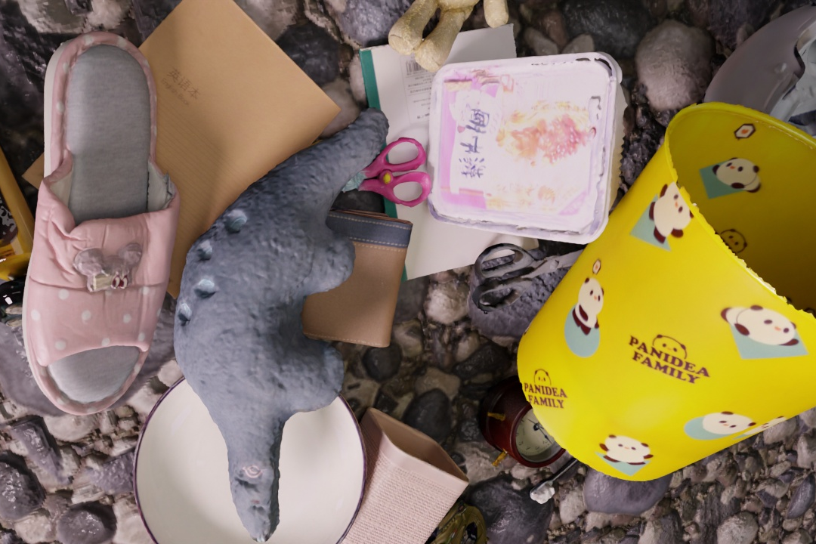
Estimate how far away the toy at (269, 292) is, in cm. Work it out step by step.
Edge pixels: (334, 133), (263, 541)
Real span ≈ 32.5 cm
Apparent span = sqrt((334 - 263)^2 + (541 - 133)^2) = 414 px
Focal length ≈ 690 px
Depth = focal length * real span / apparent span = 690 * 32.5 / 414 = 54.2 cm
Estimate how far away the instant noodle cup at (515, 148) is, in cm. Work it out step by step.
Edge pixels: (428, 148), (619, 148)
Real span ≈ 15.5 cm
Apparent span = 619 - 428 = 191 px
Depth = focal length * real span / apparent span = 690 * 15.5 / 191 = 56.0 cm
